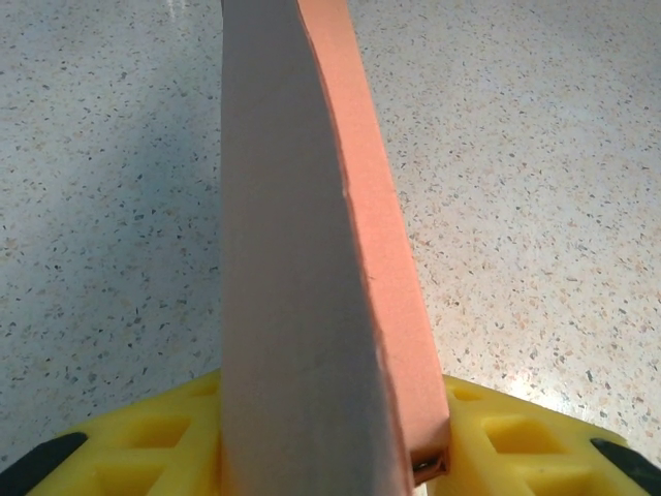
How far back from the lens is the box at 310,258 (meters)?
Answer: Around 0.072 m.
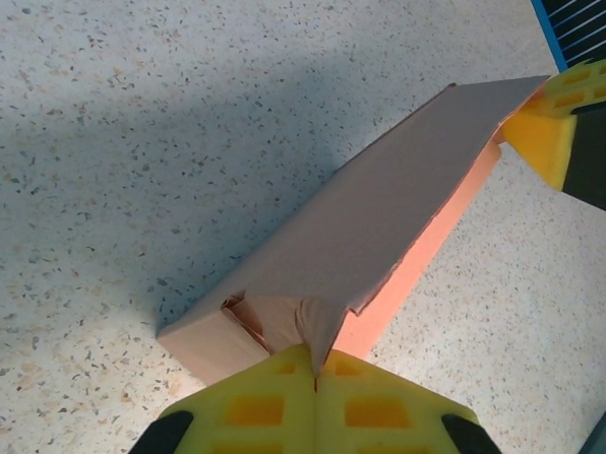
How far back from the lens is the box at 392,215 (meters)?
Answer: Around 0.113 m.
